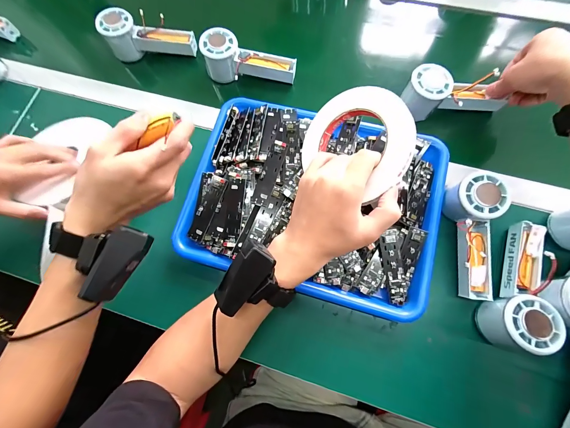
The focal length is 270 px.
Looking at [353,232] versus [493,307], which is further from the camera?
[493,307]

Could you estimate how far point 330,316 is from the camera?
350mm

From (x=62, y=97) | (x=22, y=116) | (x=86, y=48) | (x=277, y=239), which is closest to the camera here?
(x=277, y=239)

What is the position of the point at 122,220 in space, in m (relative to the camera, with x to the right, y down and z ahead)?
(-0.166, 0.006, 0.275)

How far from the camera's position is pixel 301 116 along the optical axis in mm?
394

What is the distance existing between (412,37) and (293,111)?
0.934m

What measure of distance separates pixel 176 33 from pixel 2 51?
36.5cm

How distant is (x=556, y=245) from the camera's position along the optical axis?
1.121 feet

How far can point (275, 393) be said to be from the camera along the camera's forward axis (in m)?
0.477

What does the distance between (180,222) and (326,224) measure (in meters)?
0.216

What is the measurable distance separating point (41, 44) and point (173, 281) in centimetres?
159.9

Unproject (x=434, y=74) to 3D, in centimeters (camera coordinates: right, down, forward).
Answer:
(20.6, -19.2, 37.1)

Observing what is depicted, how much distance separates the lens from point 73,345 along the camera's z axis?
0.881 ft

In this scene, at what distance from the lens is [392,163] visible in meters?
0.262

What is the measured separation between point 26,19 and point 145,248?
1648mm

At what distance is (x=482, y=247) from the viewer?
327 millimetres

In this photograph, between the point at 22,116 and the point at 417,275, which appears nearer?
the point at 417,275

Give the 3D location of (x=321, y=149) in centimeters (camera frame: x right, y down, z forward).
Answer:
(4.4, -7.7, 32.1)

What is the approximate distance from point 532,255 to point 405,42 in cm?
101.4

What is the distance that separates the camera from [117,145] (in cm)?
24.0

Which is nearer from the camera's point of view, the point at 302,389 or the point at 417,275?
the point at 417,275

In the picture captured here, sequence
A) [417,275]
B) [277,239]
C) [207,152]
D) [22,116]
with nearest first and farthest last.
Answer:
[277,239]
[417,275]
[207,152]
[22,116]

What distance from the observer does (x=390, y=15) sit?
3.211ft
